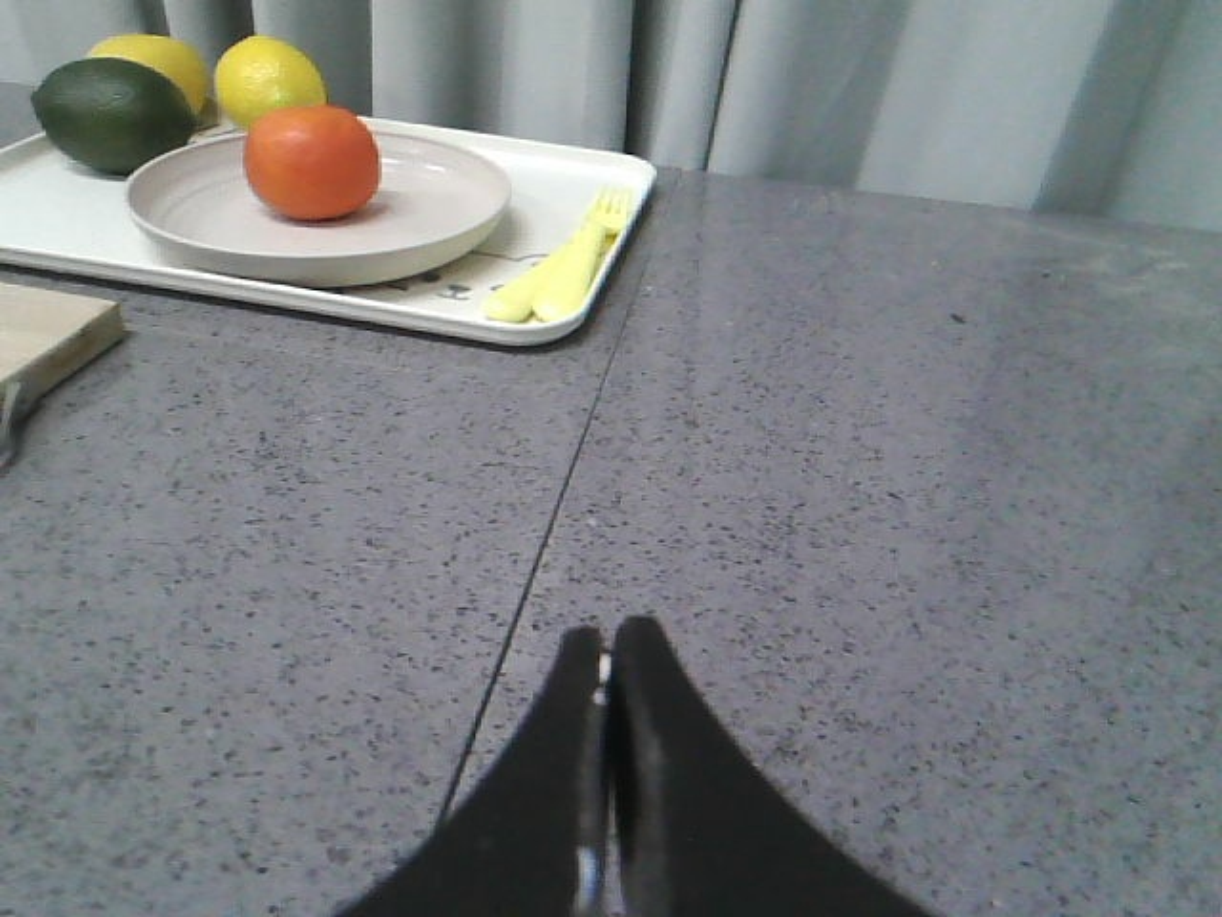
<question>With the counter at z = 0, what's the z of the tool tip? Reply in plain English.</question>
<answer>To bring its tips level with the counter, the hand must descend 4.6 inches.</answer>
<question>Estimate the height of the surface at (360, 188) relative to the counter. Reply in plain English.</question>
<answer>Relative to the counter, the height of the surface at (360, 188) is 1.0 inches.</answer>
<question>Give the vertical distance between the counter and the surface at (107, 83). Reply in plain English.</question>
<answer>Relative to the counter, the height of the surface at (107, 83) is 2.2 inches.</answer>
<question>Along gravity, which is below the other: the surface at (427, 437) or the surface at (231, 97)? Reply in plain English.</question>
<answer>The one that's lower is the surface at (427, 437).</answer>
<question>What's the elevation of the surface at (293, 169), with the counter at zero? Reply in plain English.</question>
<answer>The surface at (293, 169) is 1.5 inches above the counter.</answer>
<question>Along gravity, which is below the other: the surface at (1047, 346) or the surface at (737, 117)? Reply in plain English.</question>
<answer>The one that's lower is the surface at (1047, 346).</answer>
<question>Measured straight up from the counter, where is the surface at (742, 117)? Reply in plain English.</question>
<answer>Measured up from the counter, the surface at (742, 117) is at 1.5 inches.</answer>
